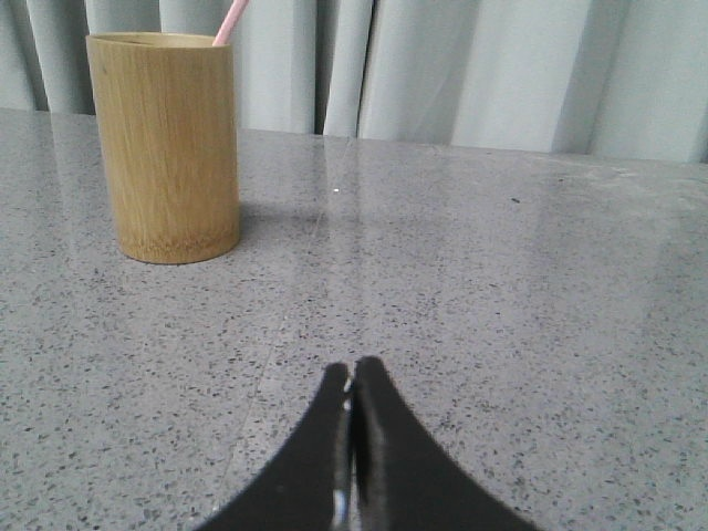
**Up or down in the image to point at the chopstick near (229,20)?**
up

**In the direction the gripper is pointing, how far off is the chopstick near (229,20)? (Unit: mm)**
roughly 241mm

**would 100mm of forward travel leave the gripper short of the holder near (167,147)**
yes

**gripper to the holder near (167,147): go left or go right?**
left

**How far should you strafe to line up with the chopstick near (229,20)? (Unit: mm)**
74mm to the left

